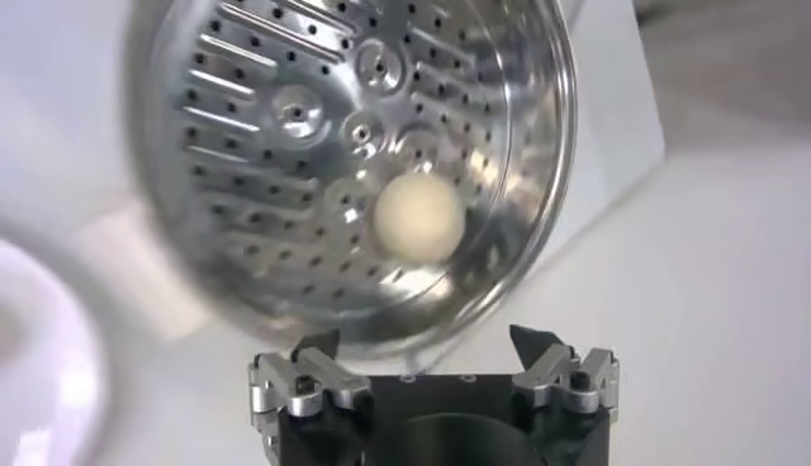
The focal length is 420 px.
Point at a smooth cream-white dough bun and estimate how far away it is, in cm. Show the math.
Position in the image: (418, 208)
Opposite edges: (374, 219), (464, 219)
Size in the image = 464 − 374 = 90 px
True size ≈ 7.2 cm
Depth = focal length × true size / size in the image = 420 × 7.2 / 90 = 33.6 cm
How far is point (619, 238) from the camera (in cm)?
61.6
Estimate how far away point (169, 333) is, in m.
0.244
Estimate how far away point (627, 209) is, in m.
0.662
